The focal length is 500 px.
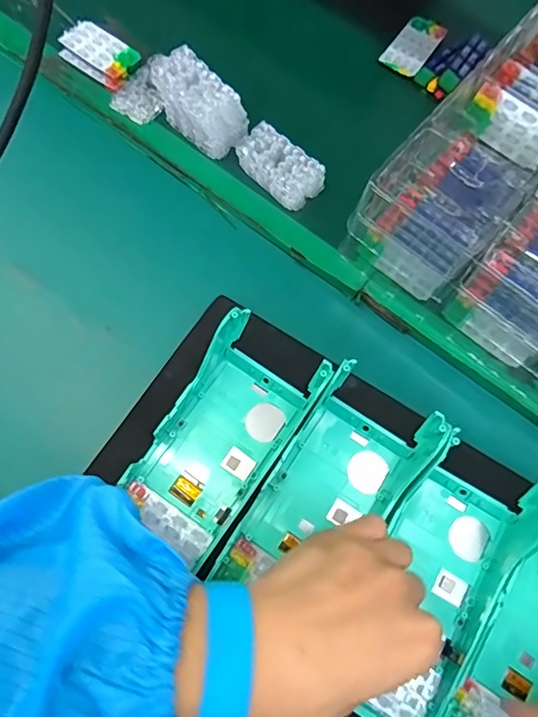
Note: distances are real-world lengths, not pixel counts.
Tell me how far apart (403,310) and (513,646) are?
0.768 ft

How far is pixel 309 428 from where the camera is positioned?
0.351 m

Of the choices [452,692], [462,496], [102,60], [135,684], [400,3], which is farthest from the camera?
[400,3]

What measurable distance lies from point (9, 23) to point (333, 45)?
312 millimetres

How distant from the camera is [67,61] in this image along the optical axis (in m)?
0.437

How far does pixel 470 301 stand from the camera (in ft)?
1.179

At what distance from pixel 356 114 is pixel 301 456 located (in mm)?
403

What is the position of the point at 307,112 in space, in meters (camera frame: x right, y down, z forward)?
(0.043, -0.273, 0.557)

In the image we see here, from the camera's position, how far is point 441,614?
0.320m

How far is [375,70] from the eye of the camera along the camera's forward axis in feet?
1.736

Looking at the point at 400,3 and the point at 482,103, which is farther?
the point at 400,3

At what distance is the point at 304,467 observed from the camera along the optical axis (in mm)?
343

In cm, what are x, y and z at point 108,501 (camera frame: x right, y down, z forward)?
(-7.9, 7.0, 24.6)

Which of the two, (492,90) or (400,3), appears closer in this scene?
(492,90)

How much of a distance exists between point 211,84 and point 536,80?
9.58 inches

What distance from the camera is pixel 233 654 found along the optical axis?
21.2cm

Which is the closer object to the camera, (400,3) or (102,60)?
(102,60)

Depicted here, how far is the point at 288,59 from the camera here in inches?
20.88

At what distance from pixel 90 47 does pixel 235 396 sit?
0.325 m

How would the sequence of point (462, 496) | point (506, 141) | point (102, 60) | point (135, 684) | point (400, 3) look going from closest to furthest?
point (135, 684)
point (462, 496)
point (506, 141)
point (102, 60)
point (400, 3)

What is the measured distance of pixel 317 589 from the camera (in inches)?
9.40

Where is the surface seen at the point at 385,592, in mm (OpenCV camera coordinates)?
(56, 112, 240)

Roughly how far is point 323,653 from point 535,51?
0.439 metres
